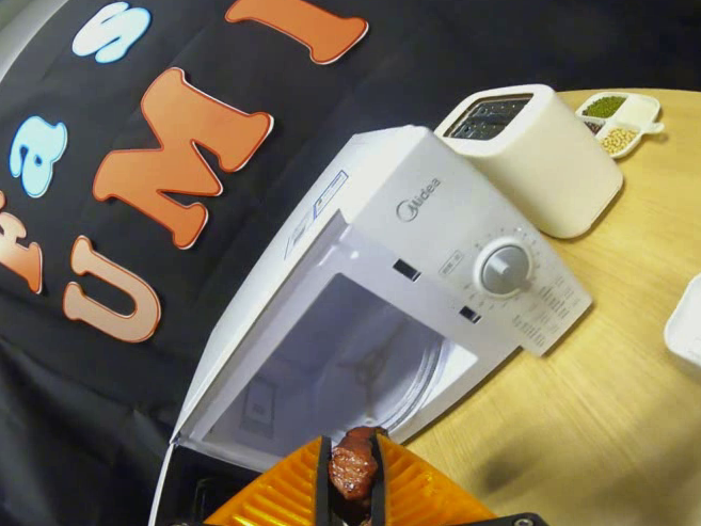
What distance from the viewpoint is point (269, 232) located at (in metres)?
0.709

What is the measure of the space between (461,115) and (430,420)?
0.389 metres

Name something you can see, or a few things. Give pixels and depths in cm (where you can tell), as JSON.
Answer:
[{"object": "glass turntable", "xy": [367, 368]}, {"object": "wooden table", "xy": [676, 453]}, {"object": "white microwave", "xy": [420, 251], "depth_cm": 20.1}, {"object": "white toaster", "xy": [538, 160], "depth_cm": 26.6}]

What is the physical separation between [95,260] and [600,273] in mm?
949

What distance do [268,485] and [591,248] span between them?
365 millimetres

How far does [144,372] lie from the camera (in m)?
0.850

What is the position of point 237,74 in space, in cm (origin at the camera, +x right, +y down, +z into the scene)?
(-21.0, -42.0, 55.1)

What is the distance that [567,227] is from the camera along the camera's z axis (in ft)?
1.018

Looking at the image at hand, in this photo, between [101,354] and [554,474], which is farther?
[101,354]

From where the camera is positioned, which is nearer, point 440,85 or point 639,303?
point 639,303

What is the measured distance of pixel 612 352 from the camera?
8.75 inches

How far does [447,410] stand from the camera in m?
0.334

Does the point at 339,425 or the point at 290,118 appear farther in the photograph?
the point at 290,118

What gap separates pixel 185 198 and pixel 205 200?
45 mm

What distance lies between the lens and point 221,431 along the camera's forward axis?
318mm

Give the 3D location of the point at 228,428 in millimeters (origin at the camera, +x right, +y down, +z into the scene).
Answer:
(-136, 206, 328)

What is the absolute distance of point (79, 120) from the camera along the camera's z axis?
0.530 meters

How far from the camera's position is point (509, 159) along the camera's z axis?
26.8 cm
